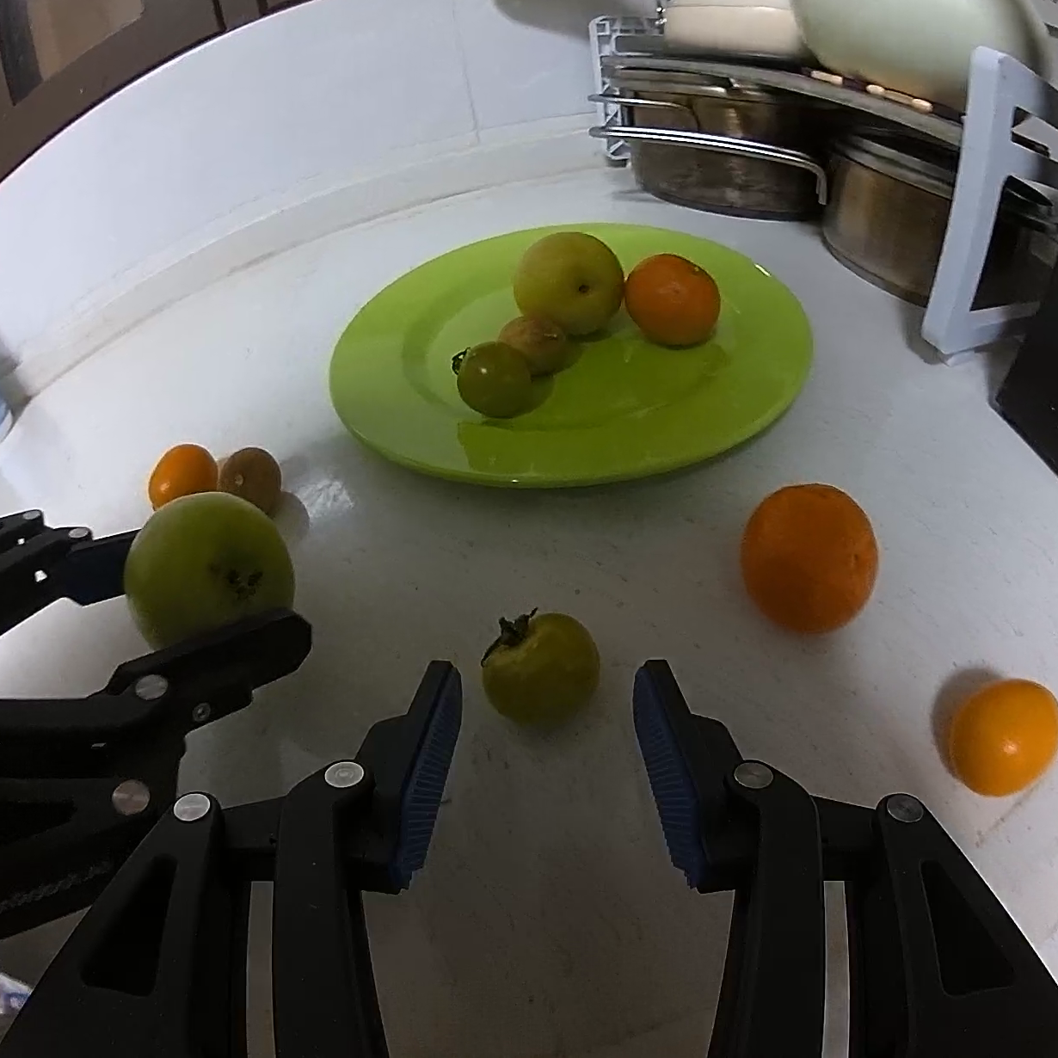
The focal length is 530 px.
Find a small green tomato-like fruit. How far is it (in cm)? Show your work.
Location: (542, 667)
Edges: (517, 722), (565, 614)
Apparent size = sqrt((565 - 517)^2 + (722 - 614)^2) = 118 px
True size ≈ 2.9 cm
Distance = focal length * true size / apparent size = 530 * 2.9 / 118 = 13.0 cm
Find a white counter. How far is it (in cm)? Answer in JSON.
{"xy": [540, 560], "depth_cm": 16.7}
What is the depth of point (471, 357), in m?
0.19
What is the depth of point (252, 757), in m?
0.13
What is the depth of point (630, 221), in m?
0.34
